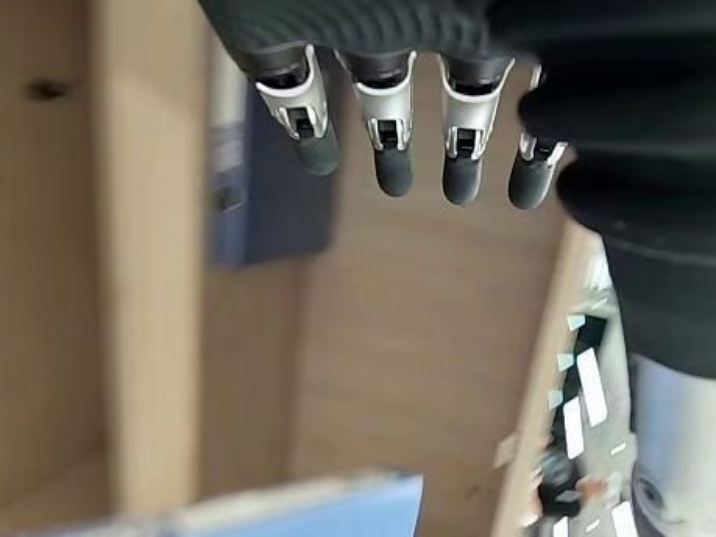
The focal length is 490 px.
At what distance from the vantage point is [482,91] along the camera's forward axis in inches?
5.64

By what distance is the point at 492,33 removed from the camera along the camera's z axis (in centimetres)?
6.8

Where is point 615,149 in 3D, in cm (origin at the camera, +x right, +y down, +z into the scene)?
(3.2, -1.5, 5.8)

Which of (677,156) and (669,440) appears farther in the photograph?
(669,440)

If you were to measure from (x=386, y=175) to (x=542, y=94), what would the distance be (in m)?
0.13

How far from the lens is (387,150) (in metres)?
0.19

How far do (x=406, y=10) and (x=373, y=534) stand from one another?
0.14 metres

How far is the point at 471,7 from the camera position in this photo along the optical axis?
0.07 metres

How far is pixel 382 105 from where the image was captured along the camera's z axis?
16.9 cm

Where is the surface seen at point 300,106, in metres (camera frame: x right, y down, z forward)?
(-0.016, -0.047, 0.153)

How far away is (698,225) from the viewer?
52 millimetres

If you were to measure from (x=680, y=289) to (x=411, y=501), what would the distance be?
0.409 ft

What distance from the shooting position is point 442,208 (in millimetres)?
695

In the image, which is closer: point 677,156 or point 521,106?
point 677,156

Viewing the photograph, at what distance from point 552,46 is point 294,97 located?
0.323 feet

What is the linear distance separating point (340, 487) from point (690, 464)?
0.333 ft

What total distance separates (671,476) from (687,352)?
0.03m

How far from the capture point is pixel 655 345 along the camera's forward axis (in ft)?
0.22

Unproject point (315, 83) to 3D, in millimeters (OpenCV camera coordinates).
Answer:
(-11, -53, 149)

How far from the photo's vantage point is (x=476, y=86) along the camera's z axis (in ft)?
0.46
